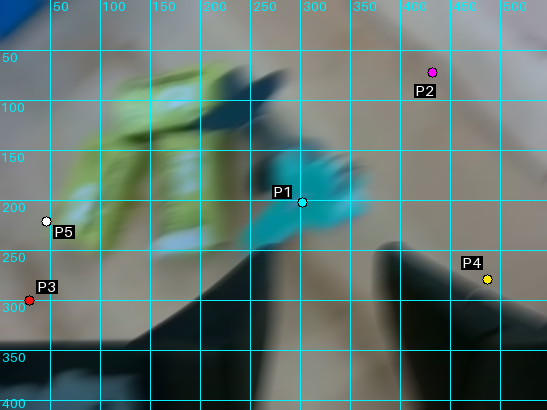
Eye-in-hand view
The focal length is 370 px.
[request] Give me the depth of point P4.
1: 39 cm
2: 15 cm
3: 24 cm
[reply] 2: 15 cm
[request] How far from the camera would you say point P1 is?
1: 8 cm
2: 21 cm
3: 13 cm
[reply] 3: 13 cm
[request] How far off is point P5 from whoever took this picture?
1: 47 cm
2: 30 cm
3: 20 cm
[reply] 3: 20 cm
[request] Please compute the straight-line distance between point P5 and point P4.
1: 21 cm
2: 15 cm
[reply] 1: 21 cm
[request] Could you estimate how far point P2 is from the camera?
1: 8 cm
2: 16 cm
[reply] 2: 16 cm
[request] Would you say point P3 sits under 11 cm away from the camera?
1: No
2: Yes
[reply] 1: No
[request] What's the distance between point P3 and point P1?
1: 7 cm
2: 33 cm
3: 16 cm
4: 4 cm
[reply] 3: 16 cm
